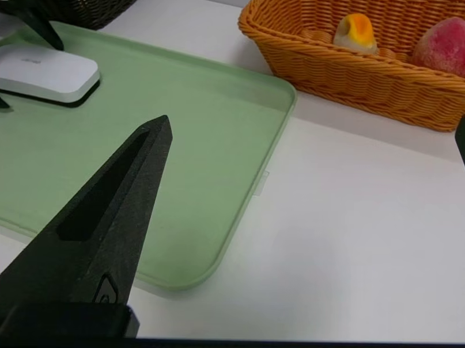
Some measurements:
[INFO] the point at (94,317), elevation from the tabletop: 8.9 inches
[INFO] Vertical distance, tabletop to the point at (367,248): 0.0 inches
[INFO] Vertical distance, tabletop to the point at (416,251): 0.0 inches
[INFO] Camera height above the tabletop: 11.2 inches
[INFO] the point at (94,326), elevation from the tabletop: 8.9 inches
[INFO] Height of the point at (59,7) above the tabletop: 1.7 inches
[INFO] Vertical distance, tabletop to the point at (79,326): 8.9 inches
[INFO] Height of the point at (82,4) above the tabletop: 1.8 inches
